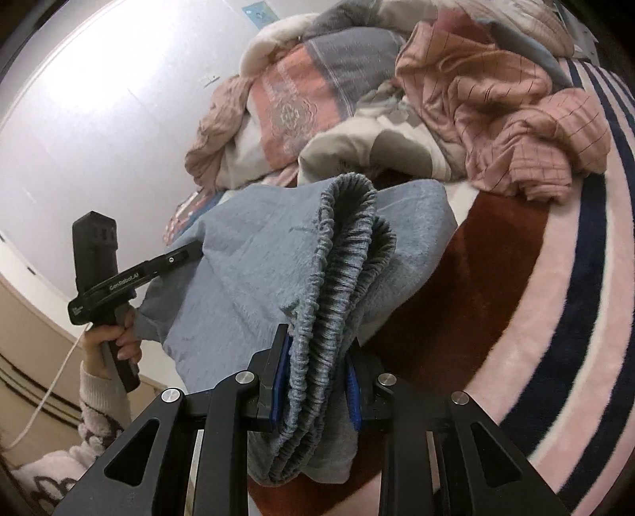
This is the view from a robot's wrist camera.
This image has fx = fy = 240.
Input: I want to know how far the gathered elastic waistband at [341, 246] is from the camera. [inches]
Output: about 4.0 inches
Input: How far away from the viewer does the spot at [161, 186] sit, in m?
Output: about 1.542 metres
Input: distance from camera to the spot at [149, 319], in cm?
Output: about 22.4 centimetres
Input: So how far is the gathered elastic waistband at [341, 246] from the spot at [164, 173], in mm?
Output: about 1956 millimetres
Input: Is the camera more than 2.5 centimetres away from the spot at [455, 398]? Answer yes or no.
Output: yes
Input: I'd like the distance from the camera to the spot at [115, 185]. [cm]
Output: about 130.5 centimetres
